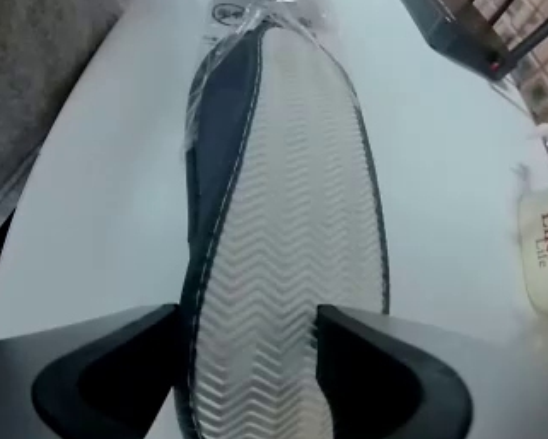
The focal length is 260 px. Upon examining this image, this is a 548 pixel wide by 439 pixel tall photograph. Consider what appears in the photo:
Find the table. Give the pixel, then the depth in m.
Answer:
(456, 180), 0.212 m

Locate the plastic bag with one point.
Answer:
[275,23]

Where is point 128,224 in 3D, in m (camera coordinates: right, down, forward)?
(-0.077, 0.005, 0.126)

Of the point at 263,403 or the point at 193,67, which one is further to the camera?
the point at 193,67

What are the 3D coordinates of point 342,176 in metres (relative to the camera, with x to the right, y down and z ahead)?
(0.034, -0.020, 0.125)

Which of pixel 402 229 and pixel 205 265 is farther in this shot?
pixel 402 229

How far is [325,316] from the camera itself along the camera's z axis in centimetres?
10.2

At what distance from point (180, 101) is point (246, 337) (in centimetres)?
14.5

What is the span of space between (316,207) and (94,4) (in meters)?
0.21

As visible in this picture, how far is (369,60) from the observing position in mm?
226

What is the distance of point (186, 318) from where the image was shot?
0.322ft

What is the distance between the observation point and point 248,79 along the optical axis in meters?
0.12

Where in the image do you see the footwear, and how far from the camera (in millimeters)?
(277, 204), 112 millimeters

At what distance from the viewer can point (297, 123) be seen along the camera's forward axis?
12.2cm

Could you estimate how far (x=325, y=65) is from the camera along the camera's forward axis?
13.8 centimetres

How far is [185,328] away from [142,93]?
0.15 meters

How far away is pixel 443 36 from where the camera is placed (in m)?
0.26

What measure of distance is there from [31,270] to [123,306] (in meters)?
0.06

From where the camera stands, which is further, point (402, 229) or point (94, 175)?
point (402, 229)

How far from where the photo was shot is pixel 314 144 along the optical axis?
0.403ft
